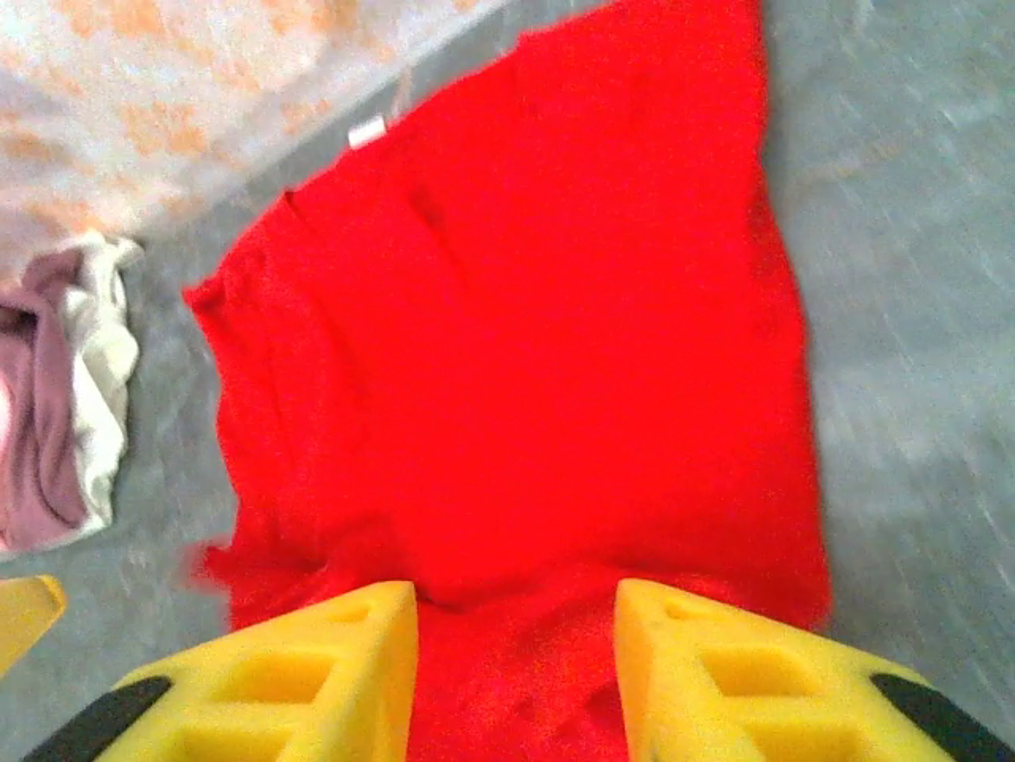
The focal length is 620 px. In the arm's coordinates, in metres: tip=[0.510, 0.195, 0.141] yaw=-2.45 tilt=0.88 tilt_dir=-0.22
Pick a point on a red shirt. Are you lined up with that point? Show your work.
Red shirt: pixel (524, 350)
Where the gripper would land if it went straight down: (741, 559)
Offset right in the picture ≈ -0.074 m
Offset up in the picture ≈ 0.073 m
Picture right, in the arm's axes = (cos(yaw), sin(yaw)) = (cos(-2.45), sin(-2.45)) = (-0.770, -0.638)
Picture up, in the arm's axes = (-sin(yaw), cos(yaw)) = (0.638, -0.770)
Move = offset right × picture right + offset up × picture up = -0.074 × (-0.770, -0.638) + 0.073 × (0.638, -0.770) = (0.104, -0.009) m
Goal = tip + move = (0.510, 0.195) + (0.104, -0.009) = (0.614, 0.186) m
Length of the move = √(0.104² + (-0.009)²) = 0.104 m
Lined up (within 0.02 m)? 0.104 ≥ 0.02, so no
